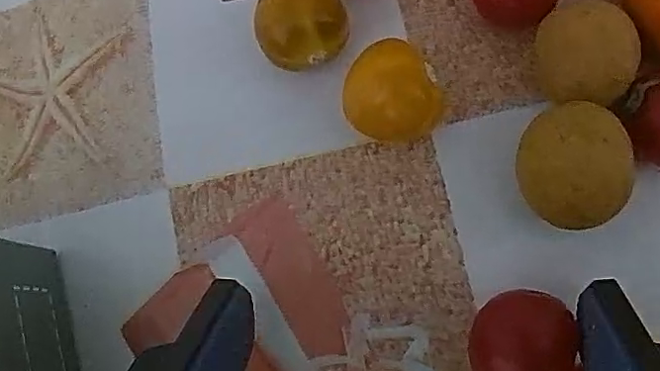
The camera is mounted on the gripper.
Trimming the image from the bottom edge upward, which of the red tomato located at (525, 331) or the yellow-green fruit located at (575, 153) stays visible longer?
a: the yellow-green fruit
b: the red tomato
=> a
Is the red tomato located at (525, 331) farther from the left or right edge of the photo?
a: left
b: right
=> a
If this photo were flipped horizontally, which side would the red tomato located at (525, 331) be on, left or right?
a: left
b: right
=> a
